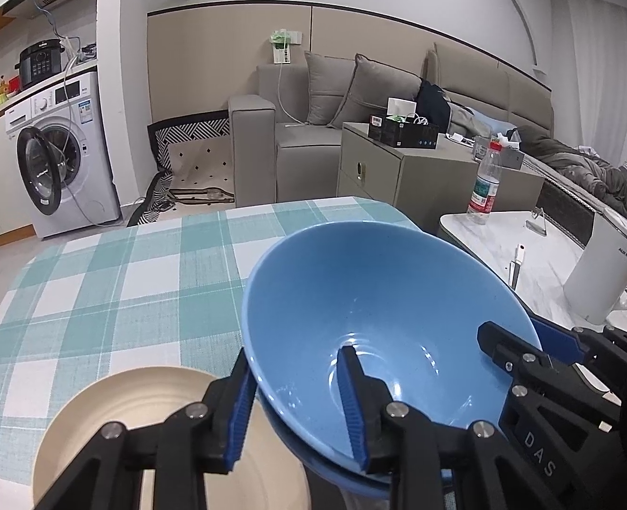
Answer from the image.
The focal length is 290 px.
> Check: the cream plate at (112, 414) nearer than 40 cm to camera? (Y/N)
Y.
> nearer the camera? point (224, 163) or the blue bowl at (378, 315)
The blue bowl at (378, 315).
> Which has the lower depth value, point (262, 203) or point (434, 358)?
Point (434, 358).
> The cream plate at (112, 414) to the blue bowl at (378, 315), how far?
22.6 cm.
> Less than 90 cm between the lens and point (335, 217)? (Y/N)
Y.
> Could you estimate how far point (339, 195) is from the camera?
115.8 cm.
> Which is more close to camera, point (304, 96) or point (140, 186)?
Point (140, 186).
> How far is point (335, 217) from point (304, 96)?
147.1 cm.
